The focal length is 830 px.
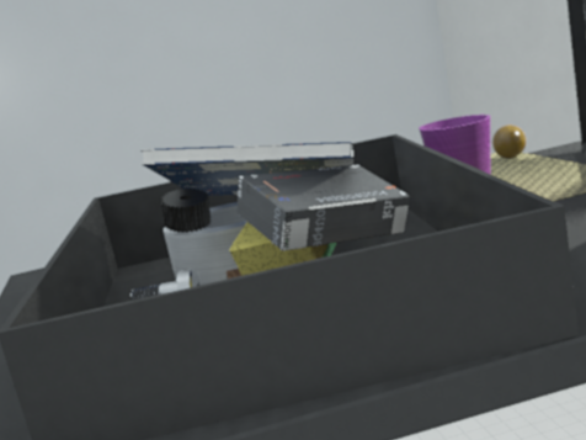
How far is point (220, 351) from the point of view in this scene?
435 millimetres

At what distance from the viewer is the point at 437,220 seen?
0.710m

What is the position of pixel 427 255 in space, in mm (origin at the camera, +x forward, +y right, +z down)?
(437, 71, 19)

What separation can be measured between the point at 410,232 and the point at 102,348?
37.0 centimetres

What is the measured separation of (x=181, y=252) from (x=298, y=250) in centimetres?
15.1

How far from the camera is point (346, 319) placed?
0.439m

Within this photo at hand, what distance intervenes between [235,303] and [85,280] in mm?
255

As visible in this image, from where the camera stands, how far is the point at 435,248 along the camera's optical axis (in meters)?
0.436

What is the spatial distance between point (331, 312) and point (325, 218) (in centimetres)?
10.9

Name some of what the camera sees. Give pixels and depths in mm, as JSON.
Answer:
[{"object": "gear", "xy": [186, 210], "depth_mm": 673}, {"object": "box", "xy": [320, 206], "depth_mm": 530}, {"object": "book", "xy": [241, 160], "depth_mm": 568}, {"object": "ball", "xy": [509, 142], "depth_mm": 960}]

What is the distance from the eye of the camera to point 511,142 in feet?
3.146

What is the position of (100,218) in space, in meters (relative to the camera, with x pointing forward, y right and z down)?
(0.789, -0.180, -0.001)

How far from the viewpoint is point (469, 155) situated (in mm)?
772

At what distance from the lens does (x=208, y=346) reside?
0.434m

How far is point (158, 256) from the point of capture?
2.702 feet
